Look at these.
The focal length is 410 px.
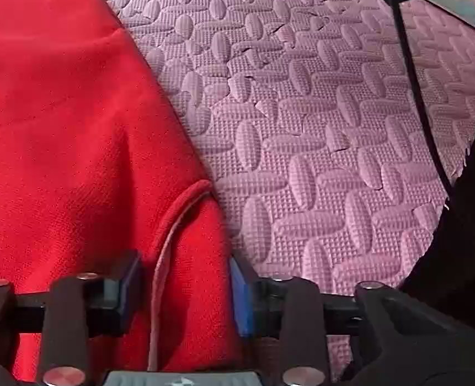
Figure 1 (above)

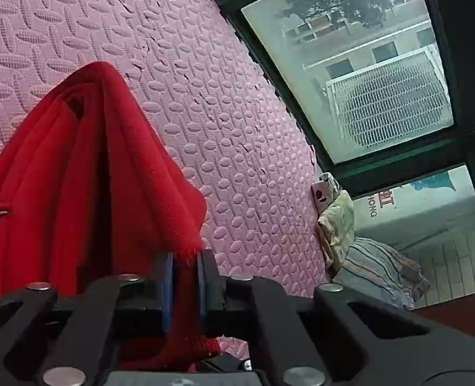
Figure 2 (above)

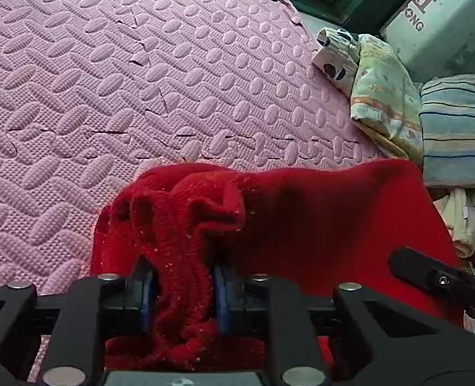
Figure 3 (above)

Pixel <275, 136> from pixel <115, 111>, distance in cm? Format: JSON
{"result_cm": 15.7}
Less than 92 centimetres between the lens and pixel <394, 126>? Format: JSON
{"result": true}
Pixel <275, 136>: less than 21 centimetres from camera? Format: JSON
{"result": false}
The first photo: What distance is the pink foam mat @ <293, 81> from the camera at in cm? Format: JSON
{"result_cm": 26.2}
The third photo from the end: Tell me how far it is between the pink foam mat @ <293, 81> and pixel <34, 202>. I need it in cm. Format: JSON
{"result_cm": 17.7}
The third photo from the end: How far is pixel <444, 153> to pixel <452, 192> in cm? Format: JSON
{"result_cm": 3.3}
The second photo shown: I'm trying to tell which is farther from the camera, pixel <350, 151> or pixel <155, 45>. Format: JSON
{"result": "pixel <350, 151>"}
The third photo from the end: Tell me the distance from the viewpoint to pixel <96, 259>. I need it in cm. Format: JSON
{"result_cm": 15.8}
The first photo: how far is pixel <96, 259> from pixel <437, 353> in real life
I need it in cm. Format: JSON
{"result_cm": 13.2}
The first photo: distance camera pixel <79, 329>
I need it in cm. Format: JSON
{"result_cm": 7.5}
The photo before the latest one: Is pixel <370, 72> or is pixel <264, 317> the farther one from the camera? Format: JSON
{"result": "pixel <370, 72>"}
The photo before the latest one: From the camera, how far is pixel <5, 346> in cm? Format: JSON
{"result_cm": 6.3}
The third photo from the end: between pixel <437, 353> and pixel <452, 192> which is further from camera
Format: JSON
{"result": "pixel <452, 192>"}
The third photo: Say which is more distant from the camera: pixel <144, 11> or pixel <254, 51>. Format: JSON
{"result": "pixel <254, 51>"}
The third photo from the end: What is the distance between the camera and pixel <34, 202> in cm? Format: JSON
{"result_cm": 16.7}
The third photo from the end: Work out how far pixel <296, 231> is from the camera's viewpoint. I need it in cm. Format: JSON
{"result_cm": 20.0}
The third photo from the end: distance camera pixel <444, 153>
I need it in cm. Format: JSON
{"result_cm": 24.0}
